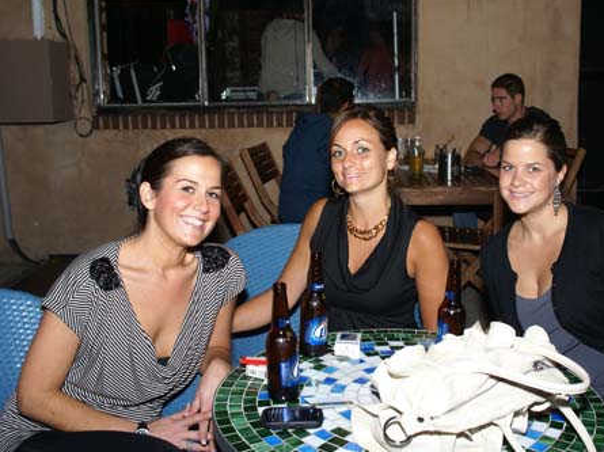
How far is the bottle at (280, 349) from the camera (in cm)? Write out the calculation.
Edge pixels: (280, 281), (283, 402)
Real size ≈ 23.7 cm
Apparent size = √((283 − 280)² + (402 − 281)²) = 121 px
Focal length ≈ 740 px
Depth = focal length × real size ÷ apparent size = 740 × 23.7 ÷ 121 = 144.9 cm
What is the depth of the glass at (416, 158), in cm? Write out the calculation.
Edge pixels: (416, 136), (416, 179)
Real size ≈ 23.4 cm
Apparent size = 179 − 136 = 43 px
Depth = focal length × real size ÷ apparent size = 740 × 23.4 ÷ 43 = 402.7 cm
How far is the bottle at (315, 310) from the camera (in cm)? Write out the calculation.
Edge pixels: (314, 251), (313, 356)
Real size ≈ 23.6 cm
Apparent size = √((314 − 313)² + (356 − 251)²) = 105 px
Depth = focal length × real size ÷ apparent size = 740 × 23.6 ÷ 105 = 166.3 cm
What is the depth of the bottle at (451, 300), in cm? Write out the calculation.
Edge pixels: (455, 258), (450, 333)
Real size ≈ 16.9 cm
Apparent size = √((455 − 450)² + (333 − 258)²) = 75 px
Depth = focal length × real size ÷ apparent size = 740 × 16.9 ÷ 75 = 166.7 cm
